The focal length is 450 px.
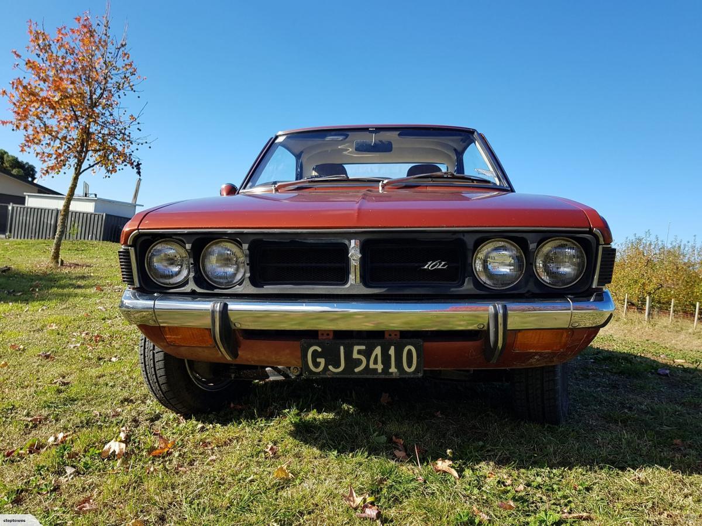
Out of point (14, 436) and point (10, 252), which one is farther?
point (10, 252)

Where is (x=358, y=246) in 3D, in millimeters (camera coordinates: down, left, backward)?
(-67, -33, -1876)

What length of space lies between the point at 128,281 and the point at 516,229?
1.71m

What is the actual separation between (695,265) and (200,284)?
22740 millimetres

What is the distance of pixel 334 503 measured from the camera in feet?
5.84

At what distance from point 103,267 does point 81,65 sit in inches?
177

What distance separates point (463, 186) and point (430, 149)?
0.91m

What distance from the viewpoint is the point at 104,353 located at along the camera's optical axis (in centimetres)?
389

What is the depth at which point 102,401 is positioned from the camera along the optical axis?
2850 millimetres

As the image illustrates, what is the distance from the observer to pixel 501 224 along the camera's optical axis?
1.83 meters

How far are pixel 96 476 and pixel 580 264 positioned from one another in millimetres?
2312

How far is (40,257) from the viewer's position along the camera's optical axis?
11.6 m

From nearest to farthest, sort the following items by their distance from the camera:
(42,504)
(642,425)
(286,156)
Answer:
(42,504) < (642,425) < (286,156)

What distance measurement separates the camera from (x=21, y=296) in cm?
654

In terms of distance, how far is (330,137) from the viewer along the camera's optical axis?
3.44 meters

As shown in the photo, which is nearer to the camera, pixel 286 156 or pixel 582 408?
pixel 582 408

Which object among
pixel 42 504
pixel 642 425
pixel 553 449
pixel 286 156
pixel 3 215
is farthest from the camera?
pixel 3 215

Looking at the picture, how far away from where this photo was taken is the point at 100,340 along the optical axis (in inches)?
171

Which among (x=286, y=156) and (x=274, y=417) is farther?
(x=286, y=156)

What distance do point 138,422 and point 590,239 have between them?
2.52 meters

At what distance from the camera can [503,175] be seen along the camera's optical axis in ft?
9.73

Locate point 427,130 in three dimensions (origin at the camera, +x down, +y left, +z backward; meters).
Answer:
(-0.99, -0.57, -3.35)

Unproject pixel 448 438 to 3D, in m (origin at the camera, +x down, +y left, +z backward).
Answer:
(0.90, -0.50, -2.31)
